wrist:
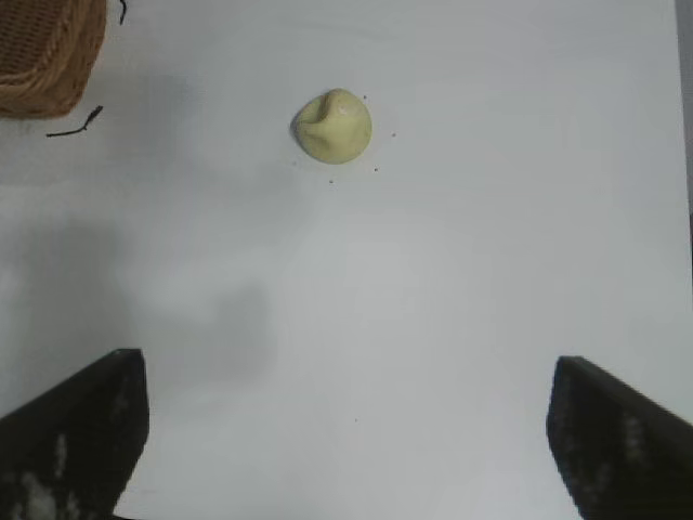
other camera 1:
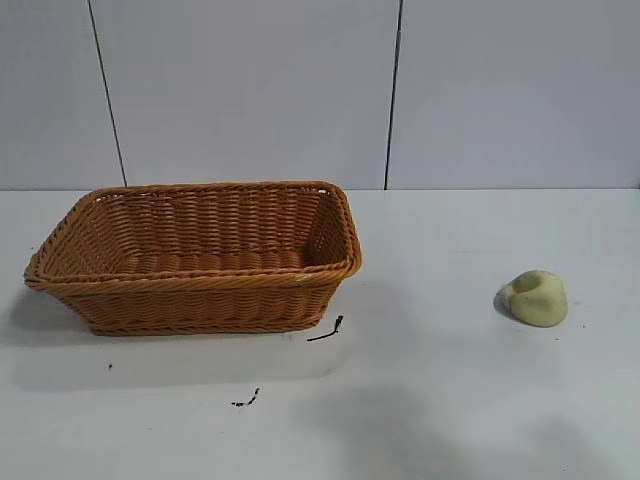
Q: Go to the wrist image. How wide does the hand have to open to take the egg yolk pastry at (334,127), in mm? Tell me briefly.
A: I'd put it at 61 mm.
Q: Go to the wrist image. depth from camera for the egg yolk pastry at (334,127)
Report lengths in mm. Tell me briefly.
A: It's roughly 416 mm from the lens.
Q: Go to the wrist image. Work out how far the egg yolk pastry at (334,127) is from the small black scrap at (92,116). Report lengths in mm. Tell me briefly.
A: Roughly 200 mm in a straight line.
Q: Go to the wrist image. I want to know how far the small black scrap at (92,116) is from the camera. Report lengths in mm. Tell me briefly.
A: 452 mm from the camera.
